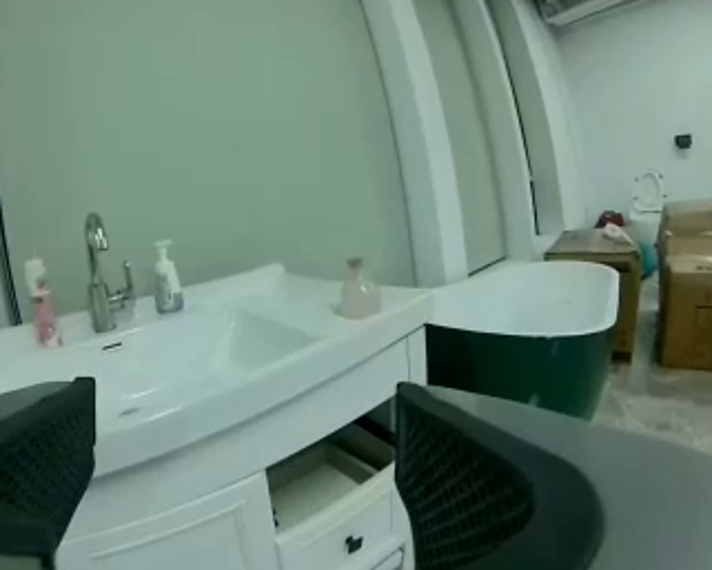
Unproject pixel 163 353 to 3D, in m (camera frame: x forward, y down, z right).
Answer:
(0.649, 0.166, -0.402)

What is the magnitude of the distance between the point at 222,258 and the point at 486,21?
2297 mm

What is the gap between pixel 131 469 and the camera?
0.305m

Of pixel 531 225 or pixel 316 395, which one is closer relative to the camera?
pixel 316 395

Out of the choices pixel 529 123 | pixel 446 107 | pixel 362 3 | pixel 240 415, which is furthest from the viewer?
pixel 529 123

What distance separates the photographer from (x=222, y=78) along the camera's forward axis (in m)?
0.917

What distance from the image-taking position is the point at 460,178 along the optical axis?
1894 millimetres

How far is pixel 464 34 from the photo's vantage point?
1.977 m

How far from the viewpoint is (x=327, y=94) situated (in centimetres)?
123.1

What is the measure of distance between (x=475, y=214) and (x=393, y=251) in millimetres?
759

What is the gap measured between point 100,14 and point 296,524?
137.8 centimetres

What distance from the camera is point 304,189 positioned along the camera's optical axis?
3.902 ft

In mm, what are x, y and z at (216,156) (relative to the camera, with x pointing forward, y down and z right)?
(936, -404, -424)

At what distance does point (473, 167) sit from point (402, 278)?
2.960 feet

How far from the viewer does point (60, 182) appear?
62.4cm

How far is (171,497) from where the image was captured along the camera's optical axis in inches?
13.64

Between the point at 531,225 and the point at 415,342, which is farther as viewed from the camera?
the point at 531,225

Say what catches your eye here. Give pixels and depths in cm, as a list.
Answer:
- small bottle [360,287]: 63.5 cm
